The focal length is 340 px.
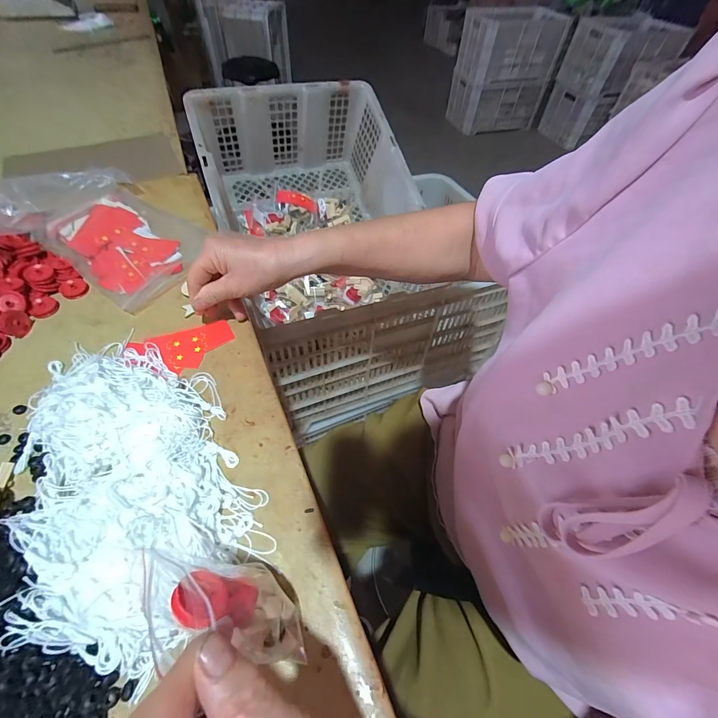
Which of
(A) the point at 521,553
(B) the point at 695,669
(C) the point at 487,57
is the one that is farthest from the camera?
(C) the point at 487,57

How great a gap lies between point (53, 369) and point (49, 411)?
0.092m

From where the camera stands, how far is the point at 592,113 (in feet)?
6.816

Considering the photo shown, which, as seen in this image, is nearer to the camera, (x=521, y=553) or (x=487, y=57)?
(x=521, y=553)

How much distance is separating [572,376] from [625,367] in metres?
0.035

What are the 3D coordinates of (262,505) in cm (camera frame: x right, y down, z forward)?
(-8.1, 12.3, 28.5)

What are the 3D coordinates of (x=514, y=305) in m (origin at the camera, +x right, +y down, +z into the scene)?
(0.143, -0.049, 0.312)

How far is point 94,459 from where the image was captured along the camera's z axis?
286 millimetres

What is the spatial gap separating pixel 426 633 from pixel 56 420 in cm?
41.2

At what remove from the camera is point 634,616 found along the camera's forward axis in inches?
7.62

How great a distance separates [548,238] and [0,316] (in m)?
0.548

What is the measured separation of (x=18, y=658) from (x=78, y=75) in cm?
128.9

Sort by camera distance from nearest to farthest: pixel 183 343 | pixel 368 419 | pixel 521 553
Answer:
pixel 521 553
pixel 183 343
pixel 368 419

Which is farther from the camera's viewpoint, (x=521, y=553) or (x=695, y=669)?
(x=521, y=553)

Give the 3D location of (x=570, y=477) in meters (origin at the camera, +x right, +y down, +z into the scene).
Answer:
(0.136, 0.077, 0.219)

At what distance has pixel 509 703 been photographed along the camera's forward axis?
0.302 metres

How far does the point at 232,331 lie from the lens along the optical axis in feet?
1.298

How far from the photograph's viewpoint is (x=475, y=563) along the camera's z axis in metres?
0.325

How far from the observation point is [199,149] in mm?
565

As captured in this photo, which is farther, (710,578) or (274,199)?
(274,199)

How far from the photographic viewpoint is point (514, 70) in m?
2.048

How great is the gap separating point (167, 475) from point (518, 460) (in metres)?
0.277

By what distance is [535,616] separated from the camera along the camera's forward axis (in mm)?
261
